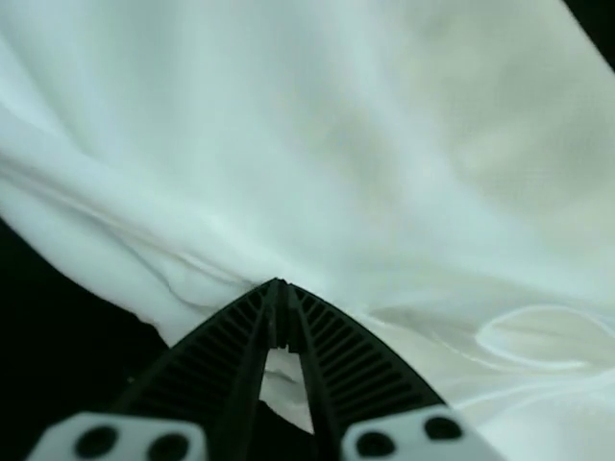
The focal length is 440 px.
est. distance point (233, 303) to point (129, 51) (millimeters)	77
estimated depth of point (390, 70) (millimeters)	126
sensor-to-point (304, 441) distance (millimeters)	157
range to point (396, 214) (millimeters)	138
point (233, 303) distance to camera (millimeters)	118
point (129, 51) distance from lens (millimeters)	124
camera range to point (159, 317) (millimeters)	141
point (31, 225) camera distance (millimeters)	134
